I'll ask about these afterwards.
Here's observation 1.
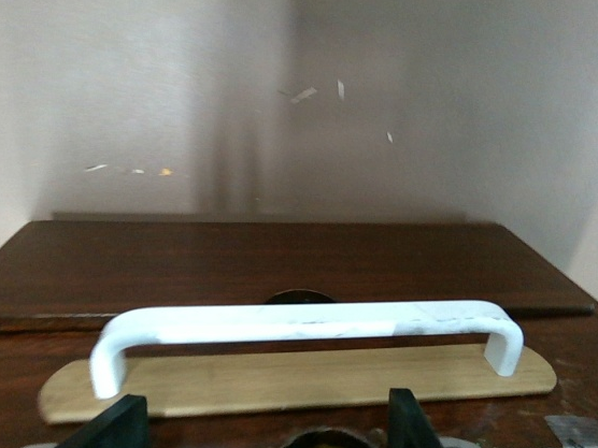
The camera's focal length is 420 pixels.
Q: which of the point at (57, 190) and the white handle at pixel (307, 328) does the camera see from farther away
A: The point at (57, 190).
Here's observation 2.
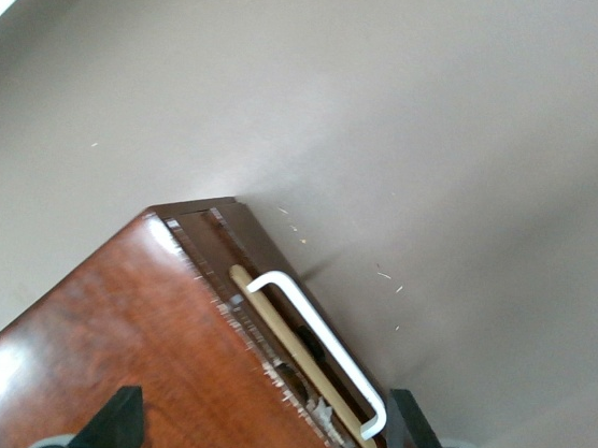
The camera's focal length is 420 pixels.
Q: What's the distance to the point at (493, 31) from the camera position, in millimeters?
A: 447 millimeters.
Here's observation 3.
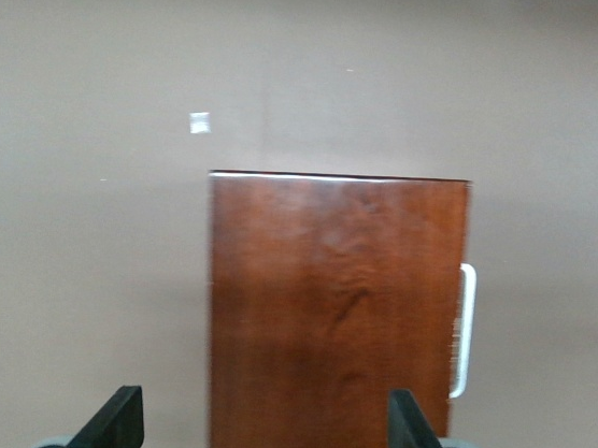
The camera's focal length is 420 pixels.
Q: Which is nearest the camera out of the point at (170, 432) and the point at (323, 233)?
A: The point at (323, 233).
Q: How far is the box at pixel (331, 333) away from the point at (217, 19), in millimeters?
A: 462 millimeters.
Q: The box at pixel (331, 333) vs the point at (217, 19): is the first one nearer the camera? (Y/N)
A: Y.
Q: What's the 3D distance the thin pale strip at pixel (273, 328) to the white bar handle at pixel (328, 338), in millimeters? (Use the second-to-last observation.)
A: 46 millimeters.
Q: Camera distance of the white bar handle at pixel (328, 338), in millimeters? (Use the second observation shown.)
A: 338 millimeters.
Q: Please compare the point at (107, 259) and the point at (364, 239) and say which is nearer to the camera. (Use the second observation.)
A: The point at (107, 259).
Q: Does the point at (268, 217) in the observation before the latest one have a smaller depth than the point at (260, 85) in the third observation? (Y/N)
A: Y.
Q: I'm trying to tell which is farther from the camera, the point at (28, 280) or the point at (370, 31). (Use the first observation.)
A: The point at (370, 31).
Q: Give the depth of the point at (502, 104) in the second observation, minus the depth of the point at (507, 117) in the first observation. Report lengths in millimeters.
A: 161 millimeters.
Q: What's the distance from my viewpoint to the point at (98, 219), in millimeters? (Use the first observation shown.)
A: 281 millimeters.
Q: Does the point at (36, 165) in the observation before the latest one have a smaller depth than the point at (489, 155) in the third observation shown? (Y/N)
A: Y.
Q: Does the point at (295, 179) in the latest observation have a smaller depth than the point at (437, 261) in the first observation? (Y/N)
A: N.
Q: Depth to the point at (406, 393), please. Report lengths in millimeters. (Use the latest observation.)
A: 137 millimeters.
